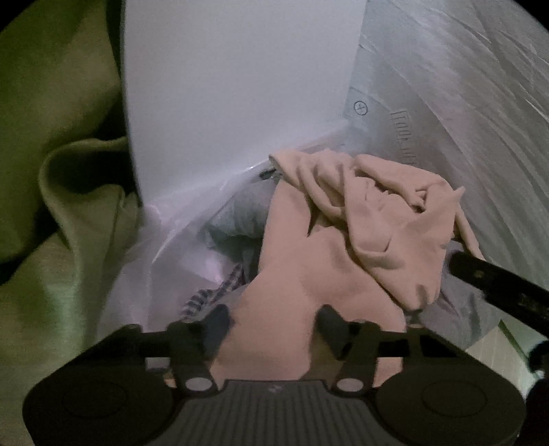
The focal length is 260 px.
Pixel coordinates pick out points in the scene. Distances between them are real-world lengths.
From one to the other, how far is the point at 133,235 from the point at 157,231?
2.6 cm

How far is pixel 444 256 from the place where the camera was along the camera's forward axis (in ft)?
0.656

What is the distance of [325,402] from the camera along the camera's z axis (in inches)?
2.05

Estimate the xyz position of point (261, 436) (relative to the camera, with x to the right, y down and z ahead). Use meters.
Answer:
(-0.003, 0.040, 0.042)

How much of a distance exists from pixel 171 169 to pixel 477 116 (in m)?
0.396

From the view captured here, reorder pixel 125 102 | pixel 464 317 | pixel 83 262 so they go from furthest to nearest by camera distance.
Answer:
pixel 464 317 → pixel 125 102 → pixel 83 262

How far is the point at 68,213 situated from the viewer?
0.452 feet

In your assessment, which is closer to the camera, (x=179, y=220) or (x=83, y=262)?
(x=83, y=262)

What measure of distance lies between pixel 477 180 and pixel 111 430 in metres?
0.426

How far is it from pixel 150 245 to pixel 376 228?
0.682 feet

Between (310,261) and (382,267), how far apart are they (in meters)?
0.053

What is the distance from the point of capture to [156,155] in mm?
223

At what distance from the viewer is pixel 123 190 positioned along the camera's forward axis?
0.228m

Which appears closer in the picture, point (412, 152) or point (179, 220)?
point (179, 220)

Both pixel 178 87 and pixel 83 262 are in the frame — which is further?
pixel 178 87

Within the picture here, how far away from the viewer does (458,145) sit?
0.277 m

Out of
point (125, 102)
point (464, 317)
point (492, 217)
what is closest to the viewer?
point (125, 102)

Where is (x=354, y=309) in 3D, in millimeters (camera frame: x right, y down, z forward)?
(49, 42, 155)

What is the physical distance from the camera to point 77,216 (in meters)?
0.148

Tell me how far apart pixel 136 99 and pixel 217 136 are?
0.105m

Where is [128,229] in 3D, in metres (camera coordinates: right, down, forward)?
(-0.144, -0.015, 0.215)

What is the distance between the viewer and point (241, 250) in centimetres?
27.7

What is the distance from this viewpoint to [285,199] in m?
0.217
